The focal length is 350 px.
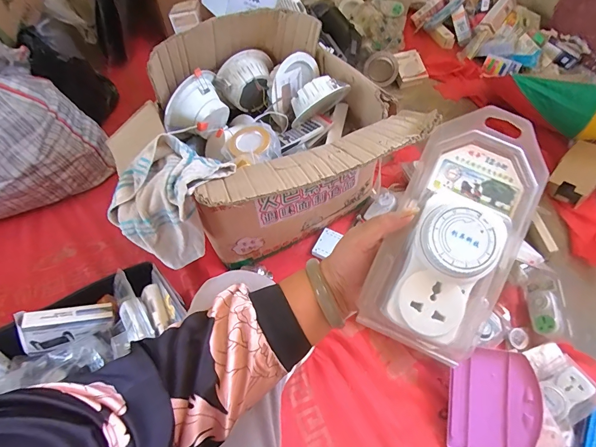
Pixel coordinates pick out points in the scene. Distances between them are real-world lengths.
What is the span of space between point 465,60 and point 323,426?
1.422 m

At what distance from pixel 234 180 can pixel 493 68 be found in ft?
4.241

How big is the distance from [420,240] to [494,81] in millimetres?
1286

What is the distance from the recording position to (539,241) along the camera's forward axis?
90.7 centimetres

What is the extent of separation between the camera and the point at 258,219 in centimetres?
78.5

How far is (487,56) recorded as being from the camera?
1.377m

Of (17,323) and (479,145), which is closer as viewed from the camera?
(479,145)

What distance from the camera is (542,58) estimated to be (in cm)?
136.1

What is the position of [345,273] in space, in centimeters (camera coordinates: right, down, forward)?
(4.5, 4.7, 32.3)

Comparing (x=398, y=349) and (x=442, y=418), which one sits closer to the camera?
(x=442, y=418)

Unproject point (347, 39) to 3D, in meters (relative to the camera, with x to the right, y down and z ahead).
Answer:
(0.178, -0.659, 1.234)

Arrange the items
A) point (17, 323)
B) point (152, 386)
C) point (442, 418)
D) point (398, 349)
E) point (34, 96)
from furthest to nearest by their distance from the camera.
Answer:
1. point (34, 96)
2. point (398, 349)
3. point (442, 418)
4. point (17, 323)
5. point (152, 386)

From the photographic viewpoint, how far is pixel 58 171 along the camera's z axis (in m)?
1.037

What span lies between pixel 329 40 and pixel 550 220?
0.814 metres

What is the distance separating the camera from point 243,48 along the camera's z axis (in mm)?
832

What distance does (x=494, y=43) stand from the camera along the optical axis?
137.5 cm

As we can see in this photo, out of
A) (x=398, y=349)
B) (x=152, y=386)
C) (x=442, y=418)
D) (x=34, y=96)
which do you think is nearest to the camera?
(x=152, y=386)

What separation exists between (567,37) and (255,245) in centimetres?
154.3

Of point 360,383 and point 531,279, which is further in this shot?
point 531,279

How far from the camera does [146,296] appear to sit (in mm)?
706

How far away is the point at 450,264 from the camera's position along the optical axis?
0.278 metres

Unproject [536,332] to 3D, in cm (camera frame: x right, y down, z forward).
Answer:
(55.1, 25.3, 79.8)

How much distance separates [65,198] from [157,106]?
22.79 inches
